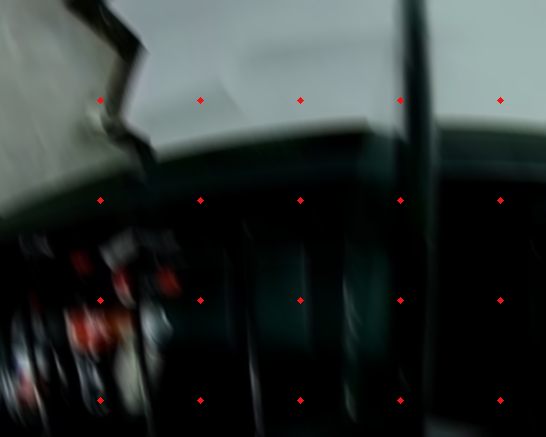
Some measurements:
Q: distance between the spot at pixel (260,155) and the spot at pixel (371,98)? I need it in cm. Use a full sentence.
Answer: The spot at pixel (371,98) lies at a distance from the spot at pixel (260,155) of about 50.8 cm.
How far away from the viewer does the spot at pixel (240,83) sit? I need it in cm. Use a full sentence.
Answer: The z-distance from the camera to the spot at pixel (240,83) is 72.7 cm.
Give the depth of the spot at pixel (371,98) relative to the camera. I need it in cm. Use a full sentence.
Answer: The distance from the camera to the spot at pixel (371,98) comes out to 59.7 cm.
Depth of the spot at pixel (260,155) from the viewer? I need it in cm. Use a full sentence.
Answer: Along the camera's viewing axis, the spot at pixel (260,155) is 19.6 cm out.
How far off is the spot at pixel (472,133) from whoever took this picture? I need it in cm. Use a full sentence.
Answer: Looking through the camera, the spot at pixel (472,133) is about 14.9 cm away.
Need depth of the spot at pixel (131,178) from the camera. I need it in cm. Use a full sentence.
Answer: The estimated depth of the spot at pixel (131,178) from the camera is 23.6 cm.
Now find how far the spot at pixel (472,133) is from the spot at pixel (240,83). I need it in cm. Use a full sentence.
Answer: Going straight from the spot at pixel (240,83) to the spot at pixel (472,133) covers 67.5 cm.
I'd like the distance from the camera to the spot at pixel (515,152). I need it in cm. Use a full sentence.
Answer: The depth of the spot at pixel (515,152) is 13.7 cm.
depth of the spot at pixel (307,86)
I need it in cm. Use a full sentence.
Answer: Along the camera's viewing axis, the spot at pixel (307,86) is 65.7 cm out.
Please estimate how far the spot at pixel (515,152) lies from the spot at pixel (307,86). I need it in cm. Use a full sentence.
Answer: The segment joining the spot at pixel (515,152) and the spot at pixel (307,86) has a length of 58.5 cm.
